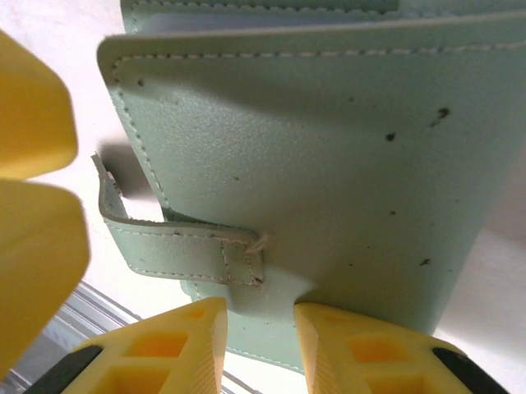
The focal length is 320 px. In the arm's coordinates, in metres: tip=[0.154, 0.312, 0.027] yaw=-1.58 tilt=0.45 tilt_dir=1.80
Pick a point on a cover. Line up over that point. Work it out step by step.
Cover: pixel (329, 164)
Spot straight below the gripper: (266, 312)
Gap right in the image ≈ 0.014 m
Gap up in the image ≈ 0.052 m
Image right, in the arm's axes = (cos(yaw), sin(yaw)) = (cos(-1.58), sin(-1.58)) = (-0.009, -1.000)
Image up, in the arm's axes = (-sin(yaw), cos(yaw)) = (1.000, -0.009)
Move = gap right × image right + gap up × image up = 0.014 × (-0.009, -1.000) + 0.052 × (1.000, -0.009) = (0.052, -0.014) m
Target = tip + move = (0.154, 0.312) + (0.052, -0.014) = (0.206, 0.298) m
Distance to move = √(0.052² + (-0.014)²) = 0.054 m
Lined up already (within 0.02 m)? 0.054 ≥ 0.02, so no
